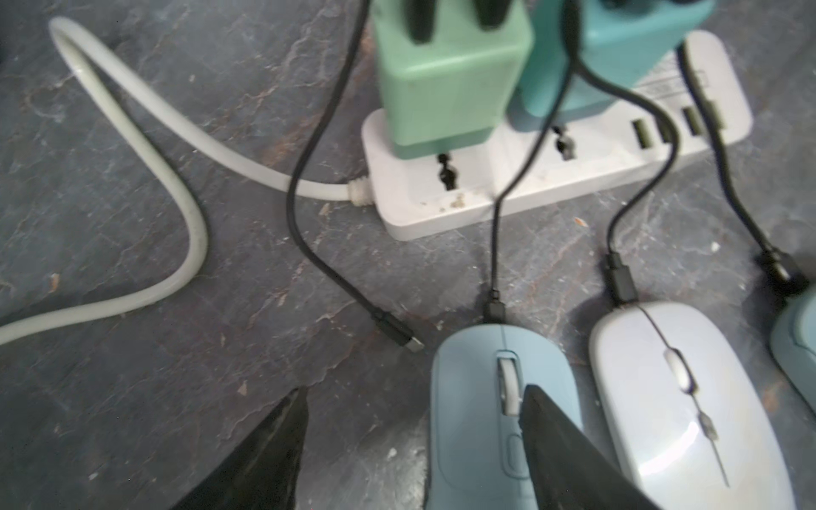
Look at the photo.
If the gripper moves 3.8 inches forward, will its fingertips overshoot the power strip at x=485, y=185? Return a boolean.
True
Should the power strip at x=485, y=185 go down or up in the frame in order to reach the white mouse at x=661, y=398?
Down.
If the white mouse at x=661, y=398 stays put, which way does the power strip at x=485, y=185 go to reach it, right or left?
Right.
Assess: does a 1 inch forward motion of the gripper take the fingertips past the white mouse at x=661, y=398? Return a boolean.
True
